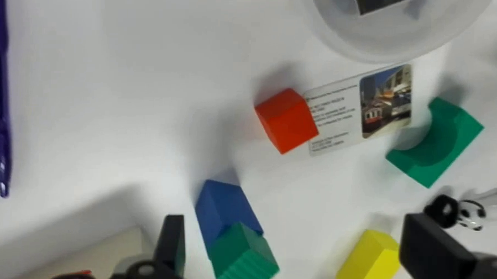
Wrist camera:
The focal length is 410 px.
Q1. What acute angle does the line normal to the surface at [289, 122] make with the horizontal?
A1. approximately 83 deg

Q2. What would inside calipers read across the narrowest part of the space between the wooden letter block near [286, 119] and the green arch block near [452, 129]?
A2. approximately 0.086 m

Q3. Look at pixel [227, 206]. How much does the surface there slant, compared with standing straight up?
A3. approximately 0 deg

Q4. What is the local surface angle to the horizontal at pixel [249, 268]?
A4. approximately 12 deg

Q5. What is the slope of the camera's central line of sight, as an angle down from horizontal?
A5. approximately 60 deg

